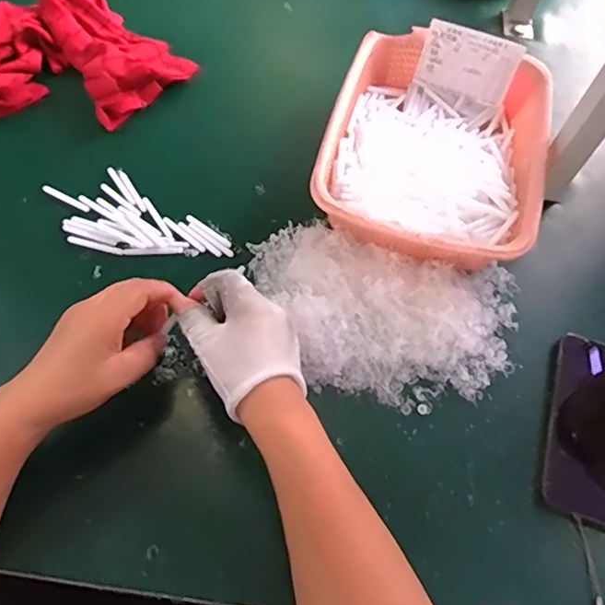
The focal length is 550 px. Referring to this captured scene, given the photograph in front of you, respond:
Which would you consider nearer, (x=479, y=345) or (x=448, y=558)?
(x=448, y=558)

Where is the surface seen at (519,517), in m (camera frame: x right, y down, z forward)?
(0.177, 0.175, 0.462)

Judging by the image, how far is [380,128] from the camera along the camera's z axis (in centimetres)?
60.0

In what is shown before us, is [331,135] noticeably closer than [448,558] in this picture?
No

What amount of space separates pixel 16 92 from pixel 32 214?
169 millimetres

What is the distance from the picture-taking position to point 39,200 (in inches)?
22.34

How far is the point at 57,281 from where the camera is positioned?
533 millimetres

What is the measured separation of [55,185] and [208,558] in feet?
1.324

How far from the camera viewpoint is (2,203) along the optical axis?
1.853ft

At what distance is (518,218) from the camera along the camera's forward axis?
20.87 inches

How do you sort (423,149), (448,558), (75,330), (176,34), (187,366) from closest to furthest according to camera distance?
(75,330) < (448,558) < (187,366) < (423,149) < (176,34)

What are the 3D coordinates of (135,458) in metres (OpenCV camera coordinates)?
(-0.142, 0.132, 0.471)

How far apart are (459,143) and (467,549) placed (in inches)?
16.35

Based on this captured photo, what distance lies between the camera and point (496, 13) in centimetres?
79.0

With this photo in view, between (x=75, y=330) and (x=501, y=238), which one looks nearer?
(x=75, y=330)

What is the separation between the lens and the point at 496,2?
805mm

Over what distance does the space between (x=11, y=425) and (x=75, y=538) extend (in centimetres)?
11.2

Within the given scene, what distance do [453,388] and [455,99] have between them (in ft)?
1.179

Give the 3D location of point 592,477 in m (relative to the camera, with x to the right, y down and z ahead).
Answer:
(0.240, 0.144, 0.469)

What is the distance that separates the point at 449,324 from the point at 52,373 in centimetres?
33.7

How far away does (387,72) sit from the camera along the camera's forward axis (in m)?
0.662

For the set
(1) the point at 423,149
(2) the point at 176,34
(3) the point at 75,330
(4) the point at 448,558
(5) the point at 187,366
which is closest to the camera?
(3) the point at 75,330

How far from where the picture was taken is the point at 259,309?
41.3 cm
